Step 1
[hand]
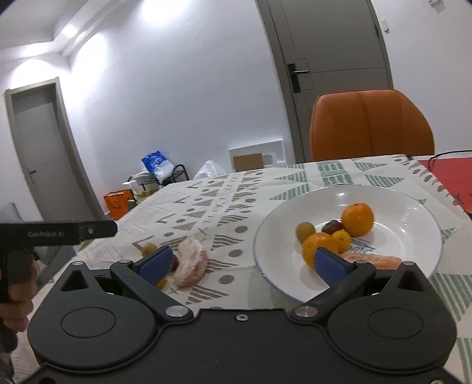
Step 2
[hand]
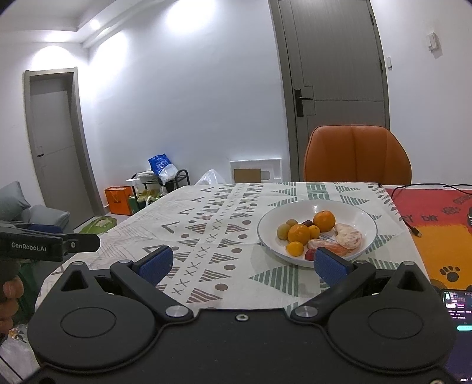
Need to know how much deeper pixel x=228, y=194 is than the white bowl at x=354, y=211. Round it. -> 10 inches
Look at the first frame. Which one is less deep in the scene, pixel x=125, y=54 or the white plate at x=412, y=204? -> the white plate at x=412, y=204
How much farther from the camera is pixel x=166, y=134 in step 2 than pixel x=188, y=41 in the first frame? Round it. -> 24 inches
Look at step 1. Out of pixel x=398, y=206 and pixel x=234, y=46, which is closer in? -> pixel x=398, y=206
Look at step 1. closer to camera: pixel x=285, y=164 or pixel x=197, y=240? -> pixel x=197, y=240
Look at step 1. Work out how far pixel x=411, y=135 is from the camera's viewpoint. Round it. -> 23 inches
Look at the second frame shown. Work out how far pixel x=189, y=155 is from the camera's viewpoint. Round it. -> 83 inches
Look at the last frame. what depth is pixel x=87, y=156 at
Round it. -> 89 inches
